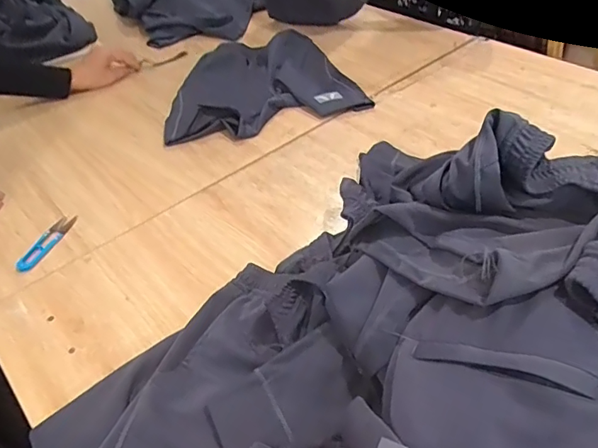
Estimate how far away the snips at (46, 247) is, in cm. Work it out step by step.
Opposite edges: (73, 216), (19, 272)
Actual span ≈ 11.8 cm
Apparent span = √((73 - 19)² + (272 - 216)²) = 78 px
Focal length ≈ 480 px
Distance from the camera = focal length · actual span / apparent span = 480 · 11.8 / 78 = 72.6 cm
